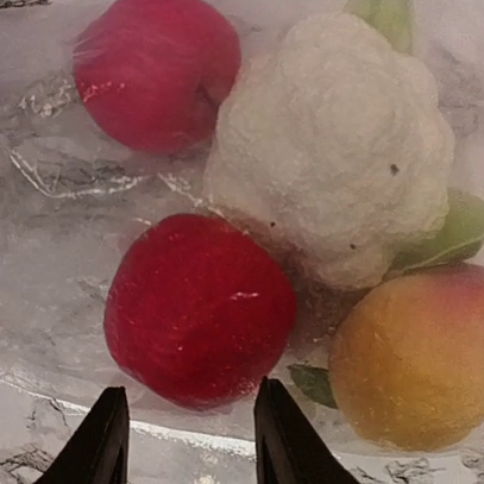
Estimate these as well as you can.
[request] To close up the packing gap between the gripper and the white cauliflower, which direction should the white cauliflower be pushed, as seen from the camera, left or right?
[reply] left
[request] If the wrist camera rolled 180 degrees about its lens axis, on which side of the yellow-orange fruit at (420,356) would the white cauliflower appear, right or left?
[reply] right
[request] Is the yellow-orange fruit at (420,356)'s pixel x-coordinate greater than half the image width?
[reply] yes
